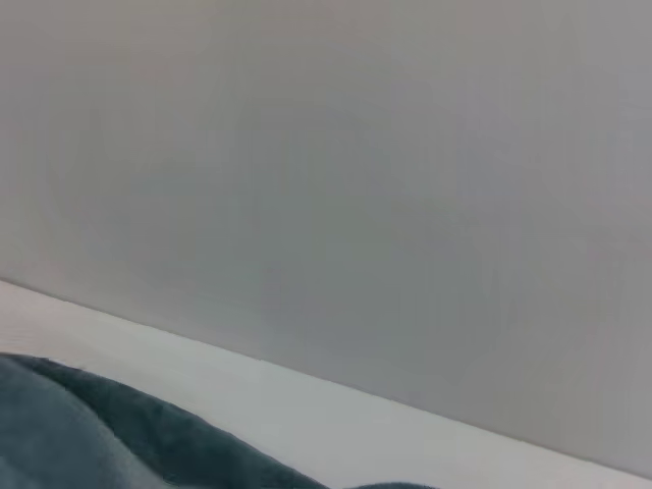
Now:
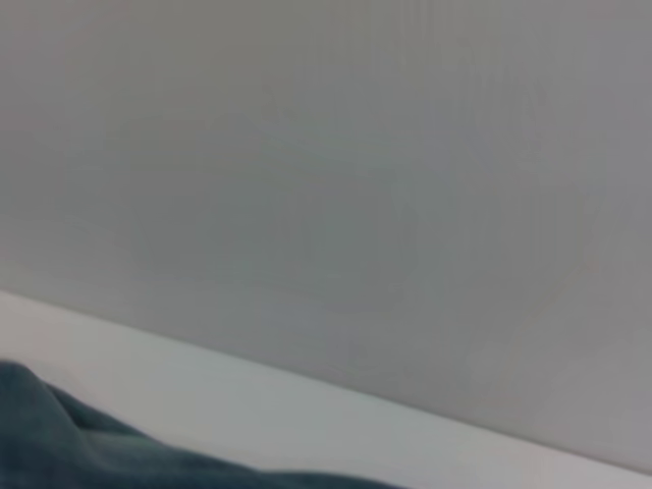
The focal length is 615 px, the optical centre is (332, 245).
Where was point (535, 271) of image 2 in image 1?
[608, 321]
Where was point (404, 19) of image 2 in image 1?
[474, 117]
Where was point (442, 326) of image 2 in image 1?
[529, 370]
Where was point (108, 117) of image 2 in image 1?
[245, 200]
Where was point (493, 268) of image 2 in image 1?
[570, 318]
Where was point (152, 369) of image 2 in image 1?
[282, 404]
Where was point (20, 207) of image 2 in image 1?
[180, 271]
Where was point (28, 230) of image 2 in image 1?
[185, 289]
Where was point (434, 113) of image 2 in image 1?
[505, 189]
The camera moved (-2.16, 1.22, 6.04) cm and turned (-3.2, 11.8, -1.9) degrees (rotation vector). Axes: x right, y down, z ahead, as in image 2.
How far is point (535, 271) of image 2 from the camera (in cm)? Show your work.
Same point in image 1: (608, 321)
Lens distortion: small
Without the rotation = (608, 321) rotated by (3.2, -11.8, 1.9) degrees = (464, 289)
Disparity in x = 464 − 535 = -71 px
Pixels from centre = 464 − 332 = 132 px
Depth = (focal length × move right − pixels from centre × move ahead) ÷ disparity = (615 × (-2.16) − 132 × 6.04) ÷ (-71) = (-1328.4 − 797.28) ÷ (-71) = -2125.68 ÷ (-71) = 29.9 cm
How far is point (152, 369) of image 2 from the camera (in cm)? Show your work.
Same point in image 1: (282, 404)
Lens distortion: small
Without the rotation = (282, 404) rotated by (3.2, -11.8, 1.9) degrees = (147, 369)
Disparity in x = 147 − 152 = -5 px, too small to triangulate
Depth by eye ≈ 36.5 cm
